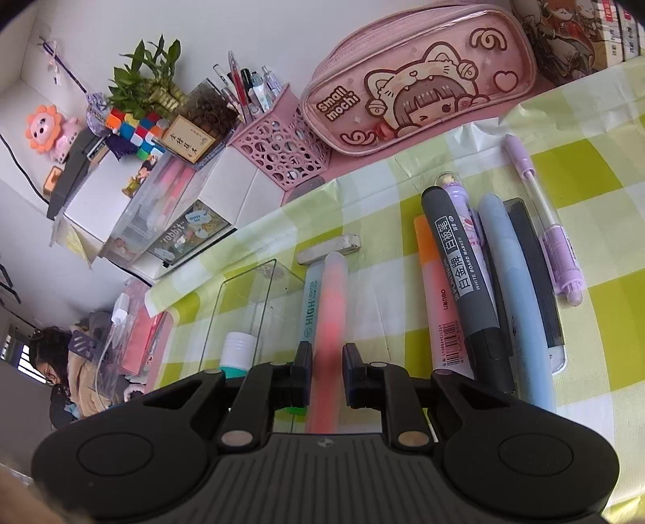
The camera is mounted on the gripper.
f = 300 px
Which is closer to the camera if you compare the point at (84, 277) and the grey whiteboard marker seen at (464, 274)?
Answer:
the grey whiteboard marker seen at (464, 274)
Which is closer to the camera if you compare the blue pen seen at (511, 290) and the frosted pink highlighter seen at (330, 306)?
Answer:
the blue pen
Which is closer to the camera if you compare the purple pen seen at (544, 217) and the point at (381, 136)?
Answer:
the purple pen seen at (544, 217)
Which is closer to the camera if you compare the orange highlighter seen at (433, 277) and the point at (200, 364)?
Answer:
the orange highlighter seen at (433, 277)
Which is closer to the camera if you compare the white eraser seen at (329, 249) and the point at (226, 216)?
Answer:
the white eraser seen at (329, 249)
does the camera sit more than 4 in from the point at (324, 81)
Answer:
yep
